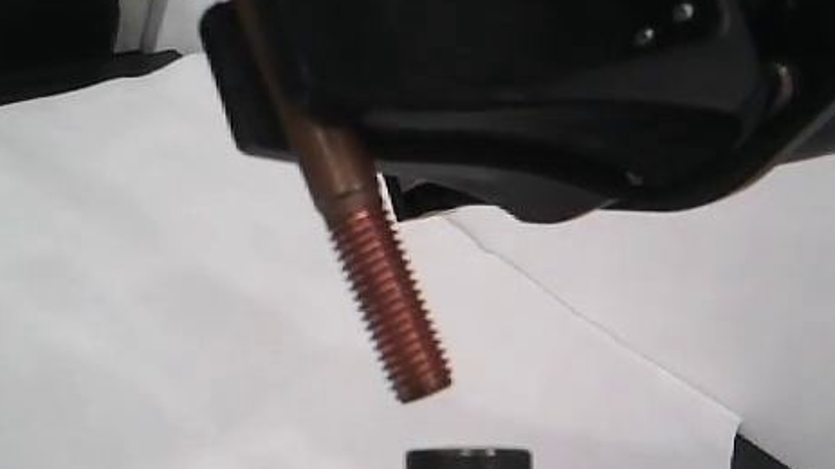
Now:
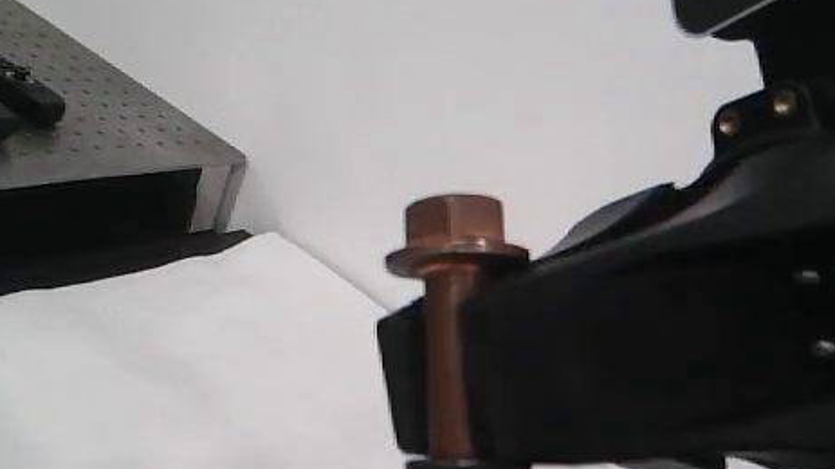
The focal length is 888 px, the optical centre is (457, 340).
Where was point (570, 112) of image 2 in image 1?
out of view
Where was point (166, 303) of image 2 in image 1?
[93, 128]
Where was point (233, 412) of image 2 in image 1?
[172, 242]
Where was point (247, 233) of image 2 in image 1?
[177, 53]
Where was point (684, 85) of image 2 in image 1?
out of view
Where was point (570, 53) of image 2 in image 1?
out of view
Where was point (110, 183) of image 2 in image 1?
out of view
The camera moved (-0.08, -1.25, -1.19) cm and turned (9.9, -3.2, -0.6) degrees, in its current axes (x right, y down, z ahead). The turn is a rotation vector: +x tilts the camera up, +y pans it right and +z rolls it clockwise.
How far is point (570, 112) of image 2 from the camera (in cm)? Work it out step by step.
Match in image 1: out of view, so can't triangulate
Depth ≈ 71.8 cm
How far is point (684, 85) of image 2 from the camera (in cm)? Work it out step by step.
Match in image 1: out of view, so can't triangulate
Depth ≈ 67.1 cm
